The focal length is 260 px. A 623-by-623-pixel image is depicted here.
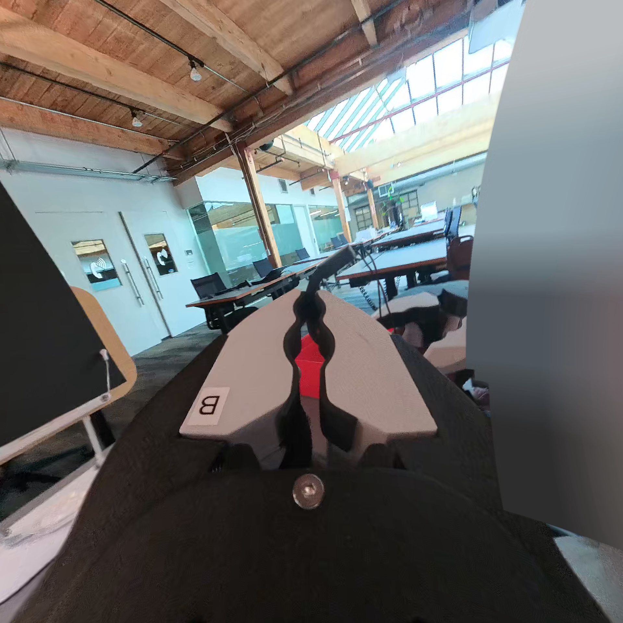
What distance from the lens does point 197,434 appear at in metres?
0.063

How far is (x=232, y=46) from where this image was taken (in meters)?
2.756

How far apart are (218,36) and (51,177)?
3154mm

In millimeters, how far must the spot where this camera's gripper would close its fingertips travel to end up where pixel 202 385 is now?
81

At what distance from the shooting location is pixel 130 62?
2944 millimetres

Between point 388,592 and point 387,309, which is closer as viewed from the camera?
point 388,592

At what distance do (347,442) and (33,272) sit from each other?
64.6 centimetres

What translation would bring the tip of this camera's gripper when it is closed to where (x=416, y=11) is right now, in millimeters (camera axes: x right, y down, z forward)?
(1232, -3509, 2922)

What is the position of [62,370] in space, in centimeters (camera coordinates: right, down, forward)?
(-42.4, 10.1, 44.5)

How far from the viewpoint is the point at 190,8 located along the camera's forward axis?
228.4cm

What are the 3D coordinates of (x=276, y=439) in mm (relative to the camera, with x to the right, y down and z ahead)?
(-9, 35, 71)

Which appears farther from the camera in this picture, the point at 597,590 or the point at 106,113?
the point at 106,113

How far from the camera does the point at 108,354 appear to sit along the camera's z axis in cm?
50.6

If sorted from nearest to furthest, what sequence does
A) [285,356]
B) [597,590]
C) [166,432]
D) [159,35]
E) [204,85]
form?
[166,432] < [285,356] < [597,590] < [159,35] < [204,85]

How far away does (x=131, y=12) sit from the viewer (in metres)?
2.434

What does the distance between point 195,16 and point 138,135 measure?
8.764 ft

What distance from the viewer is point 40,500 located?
0.492 m

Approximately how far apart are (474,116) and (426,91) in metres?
1.044

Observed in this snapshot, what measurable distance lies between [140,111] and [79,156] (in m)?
1.243

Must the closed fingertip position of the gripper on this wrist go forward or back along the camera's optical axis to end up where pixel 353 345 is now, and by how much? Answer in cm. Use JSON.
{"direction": "back", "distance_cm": 5.4}

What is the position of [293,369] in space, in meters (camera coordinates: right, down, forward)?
(-0.006, 0.018, 0.080)

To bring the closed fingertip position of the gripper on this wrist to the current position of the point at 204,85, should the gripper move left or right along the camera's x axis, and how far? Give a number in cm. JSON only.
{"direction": "left", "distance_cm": 148.5}

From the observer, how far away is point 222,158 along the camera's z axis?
4.848 metres

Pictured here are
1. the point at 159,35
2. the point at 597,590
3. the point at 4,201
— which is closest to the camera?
the point at 597,590

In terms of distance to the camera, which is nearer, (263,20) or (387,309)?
(387,309)

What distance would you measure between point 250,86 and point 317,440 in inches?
198.84

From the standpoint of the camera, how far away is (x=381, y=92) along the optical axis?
4.812m
